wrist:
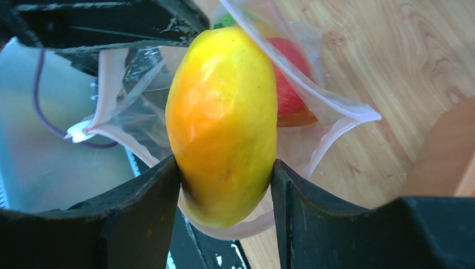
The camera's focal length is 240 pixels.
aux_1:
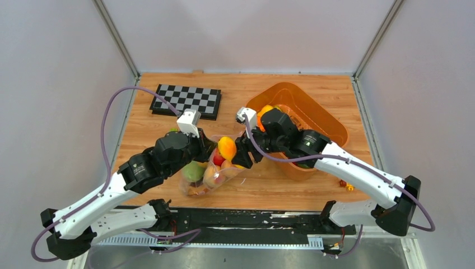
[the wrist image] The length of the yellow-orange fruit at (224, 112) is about ten centimetres.
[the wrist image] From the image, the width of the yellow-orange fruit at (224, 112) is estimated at six centimetres.
